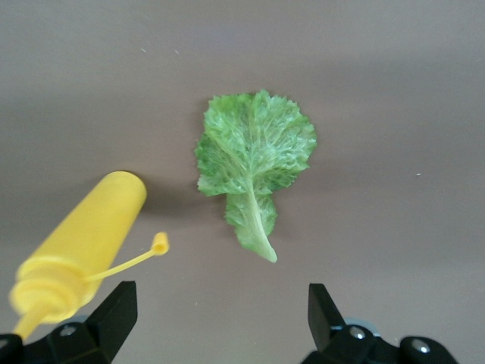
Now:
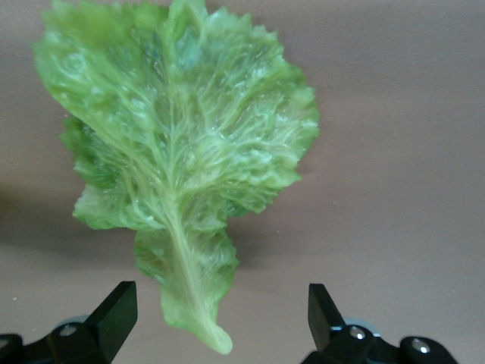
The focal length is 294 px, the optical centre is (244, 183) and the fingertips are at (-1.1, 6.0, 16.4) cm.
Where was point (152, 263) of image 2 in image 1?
[235, 214]
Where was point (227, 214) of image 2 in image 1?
[271, 188]
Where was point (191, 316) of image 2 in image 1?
[257, 239]
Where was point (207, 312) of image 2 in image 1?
[265, 236]
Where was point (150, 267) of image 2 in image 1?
[234, 216]
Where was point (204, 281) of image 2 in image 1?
[262, 222]
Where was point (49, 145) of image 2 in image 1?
[185, 155]
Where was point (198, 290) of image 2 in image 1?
[261, 225]
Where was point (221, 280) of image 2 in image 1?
[269, 224]
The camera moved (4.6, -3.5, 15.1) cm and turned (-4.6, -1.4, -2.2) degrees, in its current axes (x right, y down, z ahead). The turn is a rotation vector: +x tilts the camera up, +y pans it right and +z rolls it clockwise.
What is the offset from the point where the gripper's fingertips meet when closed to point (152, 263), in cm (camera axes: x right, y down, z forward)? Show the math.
Match in image 1: (235, 214)
Lens distortion: small
Without the rotation = (235, 214) rotated by (4.6, 1.4, 2.2) degrees = (241, 190)
Disparity in x = 241 - 152 = 89 px
Pixels from centre = 241 - 244 = -3 px
Depth = (focal length * move right - pixels from centre * move ahead) / disparity = (294 * 4.6 - (-3) * 15.1) / 89 = (1352.4 - (-45.3)) / 89 = 1397.7 / 89 = 15.7 cm
Right of the camera = (x - centre x) * depth / focal length = (152 - 244) * 15.7 / 294 = -4.9 cm
Down from the camera = (y - centre y) * depth / focal length = (263 - 183) * 15.7 / 294 = 4.3 cm
From the fingertips = (right, down, depth) - fingertips = (-4.9, 4.3, 15.7) - (-1.1, 6.0, 16.4) = (-3.8, -1.7, -0.7) cm
Would closing now pinch that exact spot? maybe
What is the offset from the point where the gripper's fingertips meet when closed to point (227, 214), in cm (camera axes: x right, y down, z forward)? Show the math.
Match in image 1: (271, 188)
Lens distortion: small
Without the rotation = (271, 188) rotated by (4.6, 1.4, 2.2) degrees = (279, 166)
Disparity in x = 279 - 227 = 52 px
Pixels from centre = 279 - 244 = 35 px
Depth = (focal length * move right - pixels from centre * move ahead) / disparity = (294 * 4.6 - 35 * 15.1) / 52 = (1352.4 - 528.5) / 52 = 823.9 / 52 = 15.8 cm
Right of the camera = (x - centre x) * depth / focal length = (227 - 244) * 15.8 / 294 = -0.9 cm
Down from the camera = (y - centre y) * depth / focal length = (214 - 183) * 15.8 / 294 = 1.7 cm
From the fingertips = (right, down, depth) - fingertips = (-0.9, 1.7, 15.8) - (-1.1, 6.0, 16.4) = (0.2, -4.3, -0.6) cm
Would closing now pinch that exact spot? no
